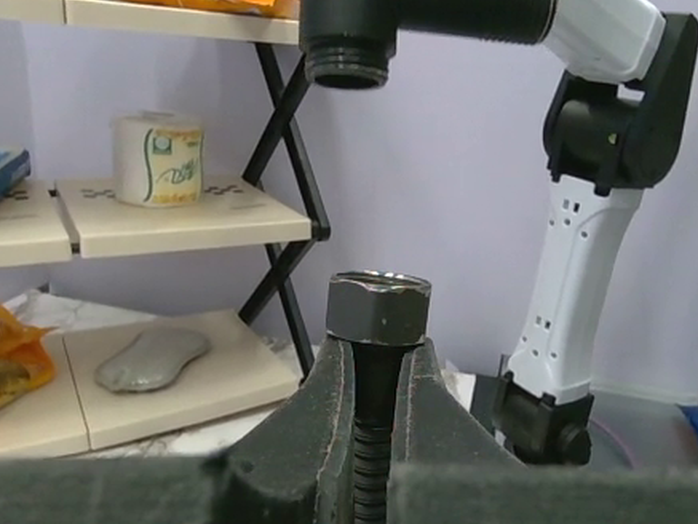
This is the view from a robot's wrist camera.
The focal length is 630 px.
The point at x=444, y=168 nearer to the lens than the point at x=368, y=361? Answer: Nope.
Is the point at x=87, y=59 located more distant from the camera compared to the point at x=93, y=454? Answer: Yep.
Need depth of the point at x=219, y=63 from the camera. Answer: Around 880 mm.
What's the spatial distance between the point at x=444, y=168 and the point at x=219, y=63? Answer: Around 340 mm.
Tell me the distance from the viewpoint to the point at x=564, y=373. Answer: Around 524 mm.
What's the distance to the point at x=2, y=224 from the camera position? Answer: Around 618 mm.
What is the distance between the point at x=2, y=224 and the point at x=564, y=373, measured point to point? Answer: Around 534 mm.
